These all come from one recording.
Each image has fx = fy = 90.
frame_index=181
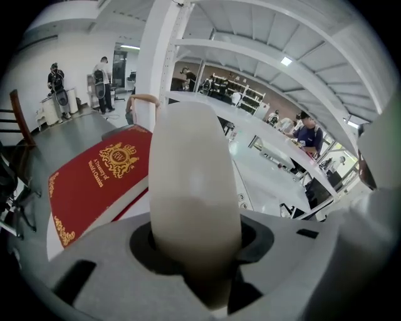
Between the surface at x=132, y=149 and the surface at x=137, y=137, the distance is 4.4 centimeters.
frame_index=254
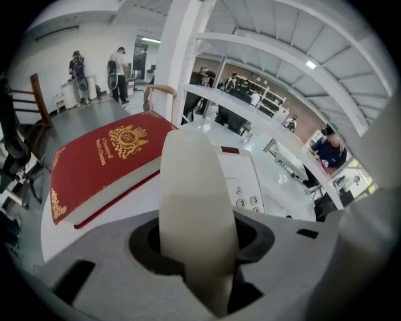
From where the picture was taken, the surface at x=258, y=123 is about 52.4 centimeters away.
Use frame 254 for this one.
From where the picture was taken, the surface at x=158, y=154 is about 15.1 centimeters away.
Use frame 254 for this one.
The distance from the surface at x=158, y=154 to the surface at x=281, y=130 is 82.5 centimeters.
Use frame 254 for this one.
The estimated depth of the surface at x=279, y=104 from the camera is 360.6 centimeters.
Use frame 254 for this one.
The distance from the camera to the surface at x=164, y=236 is 5.7 centimeters.
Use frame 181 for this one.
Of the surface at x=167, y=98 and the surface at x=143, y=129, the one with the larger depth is the surface at x=167, y=98.
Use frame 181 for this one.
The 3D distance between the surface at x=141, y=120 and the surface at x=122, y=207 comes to 93.5 centimeters.
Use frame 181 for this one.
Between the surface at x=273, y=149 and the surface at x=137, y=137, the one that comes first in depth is the surface at x=137, y=137.
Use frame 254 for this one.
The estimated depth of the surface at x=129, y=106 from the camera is 219.6 centimeters.
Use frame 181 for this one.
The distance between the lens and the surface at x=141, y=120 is 80.7 centimeters.
